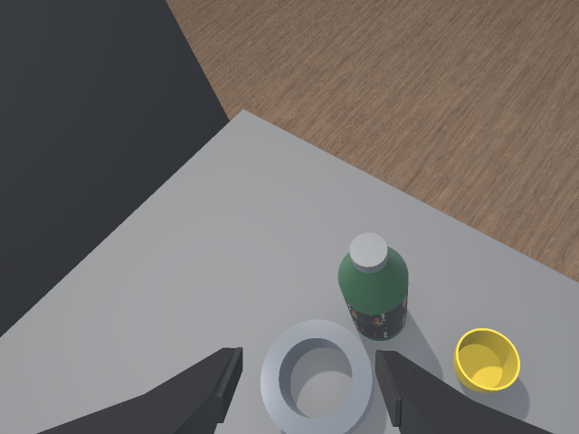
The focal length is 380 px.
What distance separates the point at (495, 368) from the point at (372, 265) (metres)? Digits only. 0.215
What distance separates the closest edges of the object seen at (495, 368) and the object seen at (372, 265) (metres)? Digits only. 0.057
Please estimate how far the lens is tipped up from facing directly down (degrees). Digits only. 34
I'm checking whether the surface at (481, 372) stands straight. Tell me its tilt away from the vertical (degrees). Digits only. 90
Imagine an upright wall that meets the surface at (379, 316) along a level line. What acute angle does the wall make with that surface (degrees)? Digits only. 0
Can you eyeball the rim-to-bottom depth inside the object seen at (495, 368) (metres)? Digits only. 0.048
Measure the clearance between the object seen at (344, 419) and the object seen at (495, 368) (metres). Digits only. 0.082
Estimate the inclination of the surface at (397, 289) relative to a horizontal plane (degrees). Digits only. 62
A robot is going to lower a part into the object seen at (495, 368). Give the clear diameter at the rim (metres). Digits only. 0.052
